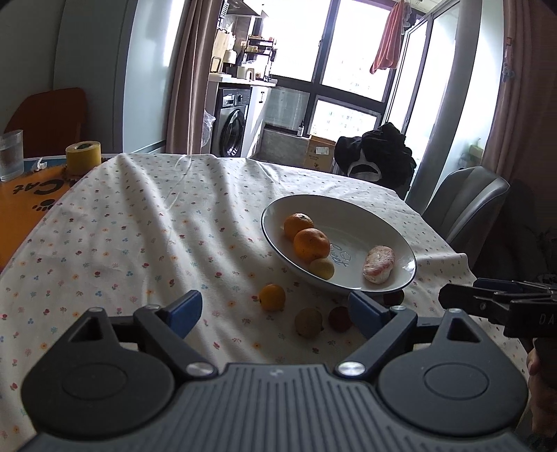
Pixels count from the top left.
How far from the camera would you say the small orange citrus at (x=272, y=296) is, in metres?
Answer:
0.236 metres
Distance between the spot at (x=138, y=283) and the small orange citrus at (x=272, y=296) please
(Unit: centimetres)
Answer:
13.5 centimetres
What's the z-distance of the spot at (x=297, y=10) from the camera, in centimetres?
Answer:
211.1 centimetres
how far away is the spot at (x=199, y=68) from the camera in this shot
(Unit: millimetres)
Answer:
1087 millimetres
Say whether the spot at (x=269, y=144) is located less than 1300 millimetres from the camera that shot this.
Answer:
no
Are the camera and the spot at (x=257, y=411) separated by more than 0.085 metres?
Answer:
no
